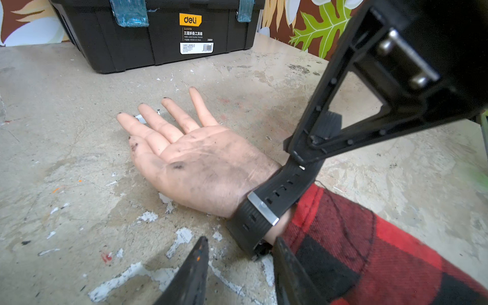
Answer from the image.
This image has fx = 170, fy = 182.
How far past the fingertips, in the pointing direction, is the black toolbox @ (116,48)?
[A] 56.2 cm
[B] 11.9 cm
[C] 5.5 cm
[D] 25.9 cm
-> [D] 25.9 cm
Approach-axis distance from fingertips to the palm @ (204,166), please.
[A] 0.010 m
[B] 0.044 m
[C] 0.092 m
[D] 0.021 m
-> [B] 0.044 m
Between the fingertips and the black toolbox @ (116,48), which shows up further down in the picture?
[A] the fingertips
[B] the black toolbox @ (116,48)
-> [A] the fingertips
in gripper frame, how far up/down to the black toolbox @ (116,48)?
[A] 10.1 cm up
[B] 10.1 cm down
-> [A] 10.1 cm up
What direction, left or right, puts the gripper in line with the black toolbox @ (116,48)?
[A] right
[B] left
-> [B] left
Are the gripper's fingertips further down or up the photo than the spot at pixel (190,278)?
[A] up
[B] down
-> [A] up
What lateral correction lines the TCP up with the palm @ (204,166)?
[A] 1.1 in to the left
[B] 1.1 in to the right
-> [A] 1.1 in to the left
